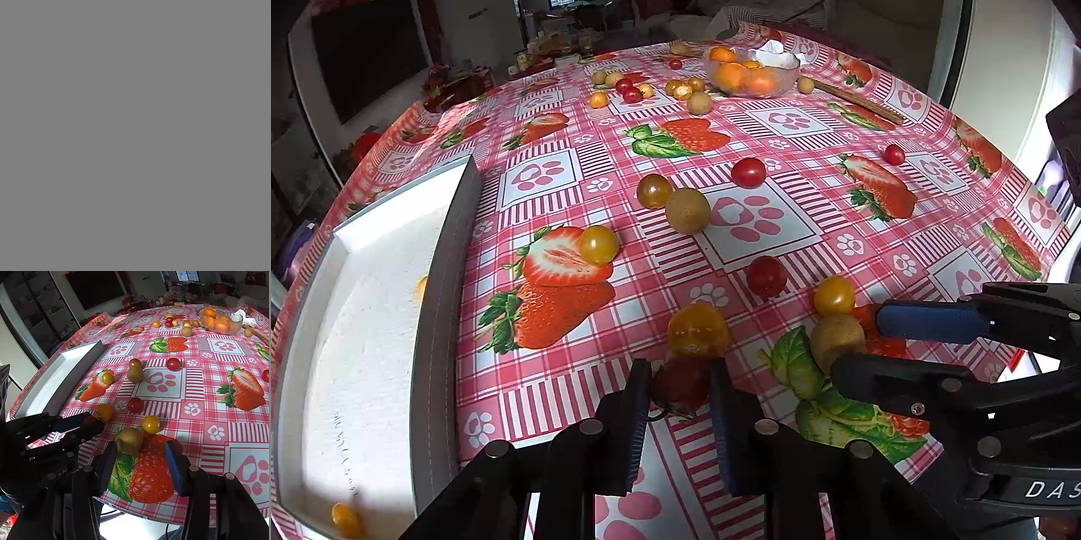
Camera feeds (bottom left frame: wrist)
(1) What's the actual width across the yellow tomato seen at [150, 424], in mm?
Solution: 20
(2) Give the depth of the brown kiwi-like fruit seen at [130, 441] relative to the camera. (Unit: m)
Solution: 0.121
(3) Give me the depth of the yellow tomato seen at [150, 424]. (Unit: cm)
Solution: 13.1
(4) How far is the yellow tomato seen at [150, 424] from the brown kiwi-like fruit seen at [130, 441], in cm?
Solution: 2.7
